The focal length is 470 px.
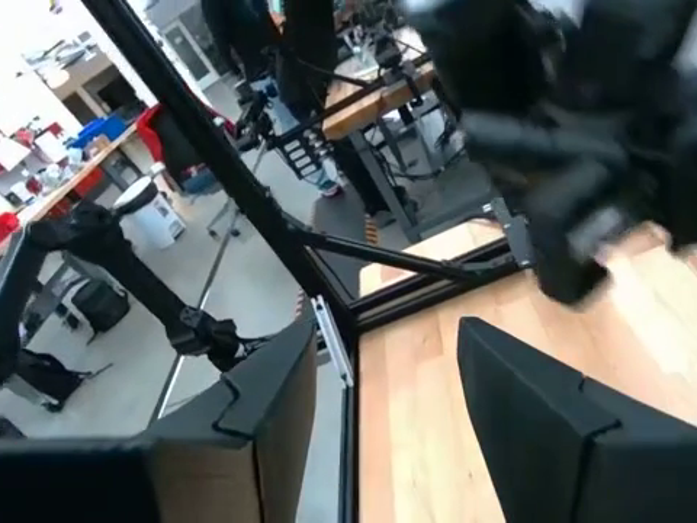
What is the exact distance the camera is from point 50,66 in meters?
4.671

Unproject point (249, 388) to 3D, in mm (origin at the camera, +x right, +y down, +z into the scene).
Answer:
(-15, 19, 70)

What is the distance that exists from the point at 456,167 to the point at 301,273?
186.2 cm

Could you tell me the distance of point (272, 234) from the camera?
2.310ft

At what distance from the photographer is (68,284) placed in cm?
398.3

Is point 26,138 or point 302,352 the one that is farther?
point 26,138

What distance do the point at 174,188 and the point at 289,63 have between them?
2.133m

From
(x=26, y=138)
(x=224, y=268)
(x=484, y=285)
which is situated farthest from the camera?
(x=26, y=138)

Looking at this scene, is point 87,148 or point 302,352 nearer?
point 302,352

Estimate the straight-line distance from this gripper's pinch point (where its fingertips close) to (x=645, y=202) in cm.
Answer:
15.6

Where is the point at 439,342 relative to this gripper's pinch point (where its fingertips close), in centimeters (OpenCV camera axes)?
(12.5, 10.3, 59.7)

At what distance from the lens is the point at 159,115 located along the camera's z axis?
12.078 feet

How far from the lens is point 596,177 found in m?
0.184

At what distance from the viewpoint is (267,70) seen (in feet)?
6.900

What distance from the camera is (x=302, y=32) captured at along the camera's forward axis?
193.5 cm

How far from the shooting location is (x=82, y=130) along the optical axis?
4.789m

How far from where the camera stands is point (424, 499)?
537 mm

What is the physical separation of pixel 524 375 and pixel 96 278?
4.278 meters

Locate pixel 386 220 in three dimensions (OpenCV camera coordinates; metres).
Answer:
(0.205, -0.221, 2.509)

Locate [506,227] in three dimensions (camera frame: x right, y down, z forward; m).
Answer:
(0.260, -0.056, 0.774)

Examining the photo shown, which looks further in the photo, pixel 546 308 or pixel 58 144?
pixel 58 144

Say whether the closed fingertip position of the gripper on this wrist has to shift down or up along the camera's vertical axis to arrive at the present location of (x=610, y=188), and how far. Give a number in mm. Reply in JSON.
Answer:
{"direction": "up", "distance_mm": 47}

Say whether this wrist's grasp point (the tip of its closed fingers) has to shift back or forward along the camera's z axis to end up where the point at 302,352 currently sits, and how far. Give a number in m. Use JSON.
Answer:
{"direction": "back", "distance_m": 0.025}

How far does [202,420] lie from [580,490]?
0.050 metres

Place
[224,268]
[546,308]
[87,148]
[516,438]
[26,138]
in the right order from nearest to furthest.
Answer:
[516,438]
[546,308]
[224,268]
[26,138]
[87,148]

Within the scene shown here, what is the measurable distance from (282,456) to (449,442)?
0.554 m

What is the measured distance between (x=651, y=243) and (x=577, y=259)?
54.4cm
